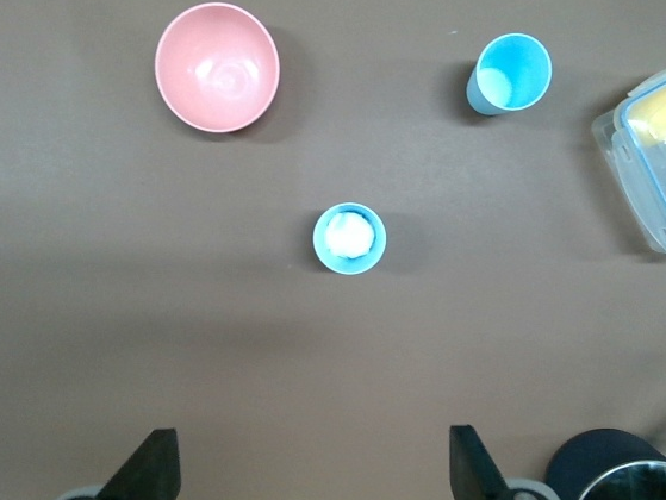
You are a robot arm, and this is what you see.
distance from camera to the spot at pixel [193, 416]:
601mm
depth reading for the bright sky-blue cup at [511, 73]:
527mm
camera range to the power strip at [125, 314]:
Not in view
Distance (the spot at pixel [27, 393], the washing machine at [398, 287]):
Not visible
